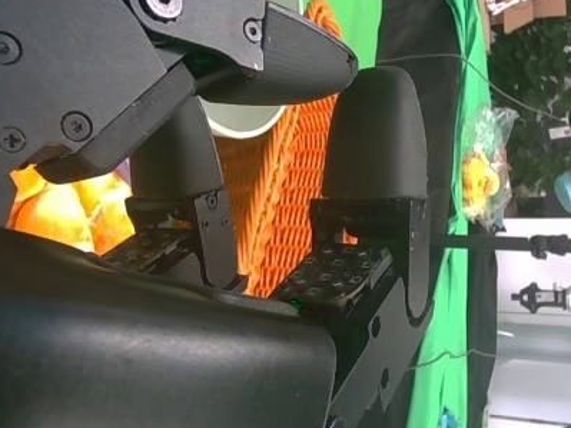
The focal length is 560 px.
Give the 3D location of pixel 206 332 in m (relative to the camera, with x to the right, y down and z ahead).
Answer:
(-0.010, 0.015, 0.071)

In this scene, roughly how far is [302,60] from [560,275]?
1953mm

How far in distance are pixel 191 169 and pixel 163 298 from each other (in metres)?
0.075

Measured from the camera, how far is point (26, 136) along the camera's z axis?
7.5cm

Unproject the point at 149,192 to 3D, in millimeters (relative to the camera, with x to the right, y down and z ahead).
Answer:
(-34, -5, 144)

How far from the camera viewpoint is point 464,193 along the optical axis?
1.103 meters

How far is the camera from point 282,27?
10.4 cm

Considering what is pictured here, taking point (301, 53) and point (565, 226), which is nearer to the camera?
point (301, 53)

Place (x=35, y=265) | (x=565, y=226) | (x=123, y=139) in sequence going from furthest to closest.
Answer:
(x=565, y=226) > (x=123, y=139) > (x=35, y=265)

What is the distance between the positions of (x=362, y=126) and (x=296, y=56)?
26mm

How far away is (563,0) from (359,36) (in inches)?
76.85

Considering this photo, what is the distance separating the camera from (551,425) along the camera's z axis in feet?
5.698

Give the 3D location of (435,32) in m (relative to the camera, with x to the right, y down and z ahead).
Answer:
(0.333, -0.404, 1.202)

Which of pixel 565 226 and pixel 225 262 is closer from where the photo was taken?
pixel 225 262

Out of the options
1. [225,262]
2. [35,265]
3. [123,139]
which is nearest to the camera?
[35,265]

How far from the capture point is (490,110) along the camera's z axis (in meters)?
1.112

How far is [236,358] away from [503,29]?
2575mm

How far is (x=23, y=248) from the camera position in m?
0.066

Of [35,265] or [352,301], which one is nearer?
[35,265]

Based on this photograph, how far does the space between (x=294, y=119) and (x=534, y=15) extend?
2.317 metres

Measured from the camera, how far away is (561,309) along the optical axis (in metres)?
1.458

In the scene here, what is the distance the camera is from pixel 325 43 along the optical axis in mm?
115

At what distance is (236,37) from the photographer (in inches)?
3.80
